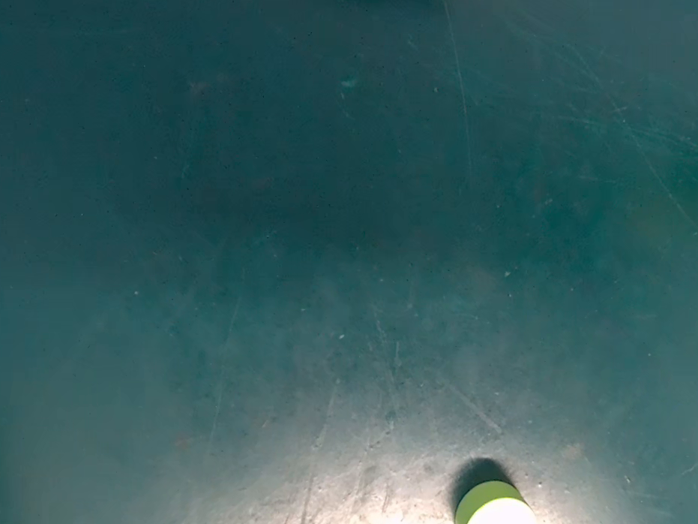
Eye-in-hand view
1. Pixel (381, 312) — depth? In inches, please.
I'd estimate 7.2 inches.
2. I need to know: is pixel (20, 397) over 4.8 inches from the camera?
Yes.
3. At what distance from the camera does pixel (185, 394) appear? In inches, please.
It's roughly 7.2 inches from the lens.
